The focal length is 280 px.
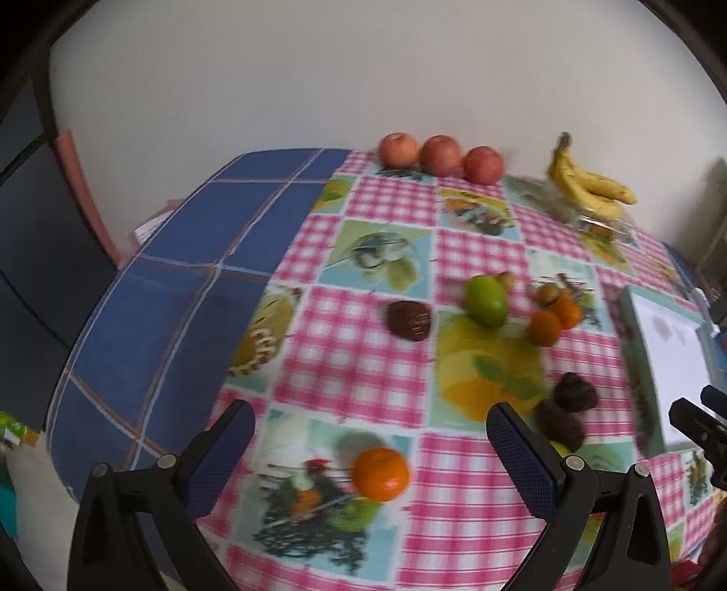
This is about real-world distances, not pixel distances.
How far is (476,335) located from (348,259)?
15.8 cm

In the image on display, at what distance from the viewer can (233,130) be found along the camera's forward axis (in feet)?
1.596

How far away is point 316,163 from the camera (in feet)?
1.523

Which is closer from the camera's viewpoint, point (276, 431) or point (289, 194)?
point (276, 431)

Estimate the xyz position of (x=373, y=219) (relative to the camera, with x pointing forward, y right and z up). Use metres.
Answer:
(0.344, 0.007, 0.129)

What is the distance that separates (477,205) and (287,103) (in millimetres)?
441

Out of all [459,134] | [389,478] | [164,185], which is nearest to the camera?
[389,478]

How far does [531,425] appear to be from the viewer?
0.637ft

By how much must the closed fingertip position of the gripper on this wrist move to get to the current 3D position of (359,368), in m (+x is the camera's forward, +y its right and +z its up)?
(0.098, -0.007, -0.006)

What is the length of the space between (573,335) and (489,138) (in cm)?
41.2

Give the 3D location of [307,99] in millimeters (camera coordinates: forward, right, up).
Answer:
(427, -123, 449)

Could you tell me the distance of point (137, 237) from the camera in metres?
0.567

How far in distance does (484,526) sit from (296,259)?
12.37 inches

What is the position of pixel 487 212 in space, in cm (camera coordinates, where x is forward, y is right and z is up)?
(36.0, 17.5, 15.7)

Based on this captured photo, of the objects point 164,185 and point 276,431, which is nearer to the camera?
point 276,431

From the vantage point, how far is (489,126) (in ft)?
1.328

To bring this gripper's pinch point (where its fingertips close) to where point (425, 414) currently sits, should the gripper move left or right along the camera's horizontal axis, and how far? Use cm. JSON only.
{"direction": "right", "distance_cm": 4.5}

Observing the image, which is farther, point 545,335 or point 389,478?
point 545,335

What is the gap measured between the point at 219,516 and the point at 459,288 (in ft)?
1.000

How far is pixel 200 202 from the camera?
0.401 m

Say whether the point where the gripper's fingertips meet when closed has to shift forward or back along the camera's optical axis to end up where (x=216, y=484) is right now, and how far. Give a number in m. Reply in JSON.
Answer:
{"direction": "back", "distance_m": 0.063}

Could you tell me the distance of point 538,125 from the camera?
365 mm

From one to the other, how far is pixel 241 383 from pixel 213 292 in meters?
0.121

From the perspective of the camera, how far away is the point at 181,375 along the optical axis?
0.714 ft

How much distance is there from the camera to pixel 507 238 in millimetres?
328

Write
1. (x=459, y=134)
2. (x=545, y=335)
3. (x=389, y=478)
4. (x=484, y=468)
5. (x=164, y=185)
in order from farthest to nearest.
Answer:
1. (x=164, y=185)
2. (x=459, y=134)
3. (x=545, y=335)
4. (x=484, y=468)
5. (x=389, y=478)

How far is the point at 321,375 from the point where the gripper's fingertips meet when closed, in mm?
102
